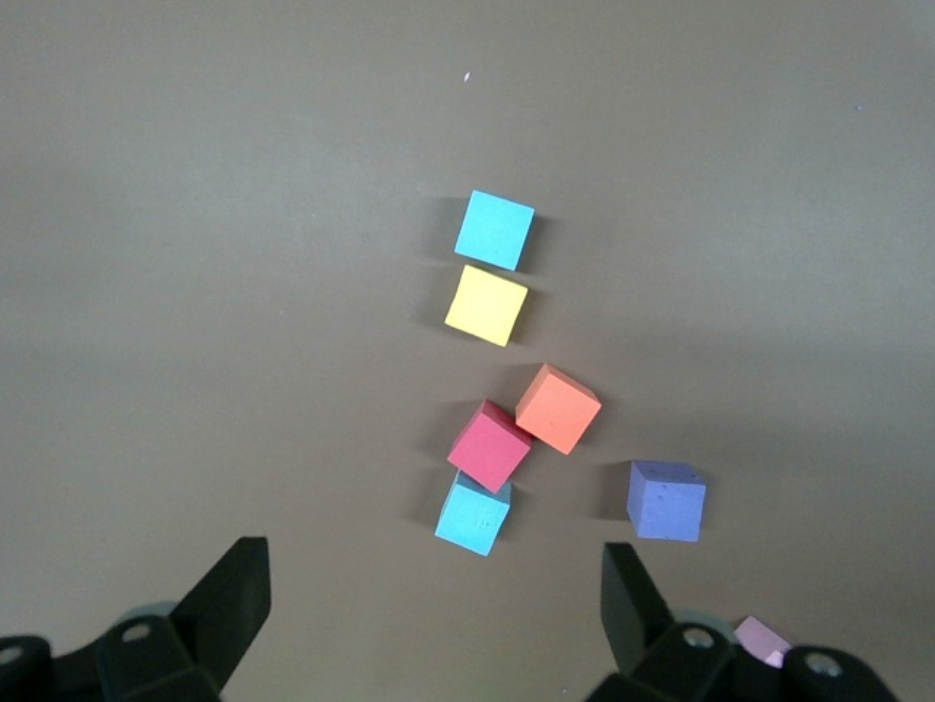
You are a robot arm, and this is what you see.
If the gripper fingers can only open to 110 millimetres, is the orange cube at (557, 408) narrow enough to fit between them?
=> Yes.
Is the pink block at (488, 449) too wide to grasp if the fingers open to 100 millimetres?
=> No.
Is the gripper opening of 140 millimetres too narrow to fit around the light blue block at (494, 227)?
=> No.
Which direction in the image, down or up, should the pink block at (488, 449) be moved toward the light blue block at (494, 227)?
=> Up.
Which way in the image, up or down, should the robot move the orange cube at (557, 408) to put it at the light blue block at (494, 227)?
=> Up.
